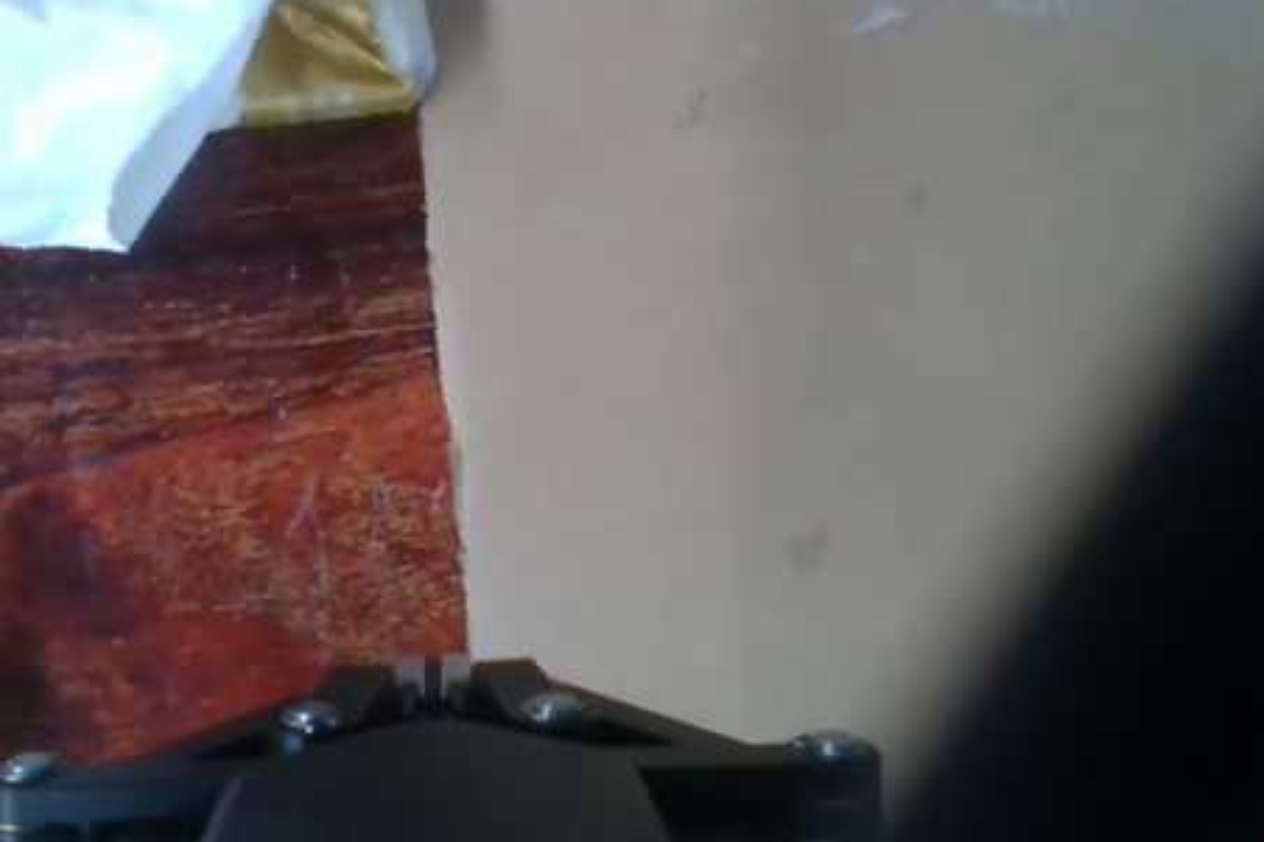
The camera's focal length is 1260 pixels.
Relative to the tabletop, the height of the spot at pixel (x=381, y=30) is 3.4 cm.
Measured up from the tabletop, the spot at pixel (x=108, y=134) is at 4.0 cm.
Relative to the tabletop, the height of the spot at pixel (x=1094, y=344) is 0.0 cm.
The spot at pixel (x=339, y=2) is 3.4 cm above the tabletop.
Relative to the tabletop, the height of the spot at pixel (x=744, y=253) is 0.0 cm.
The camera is 38.4 cm above the tabletop.
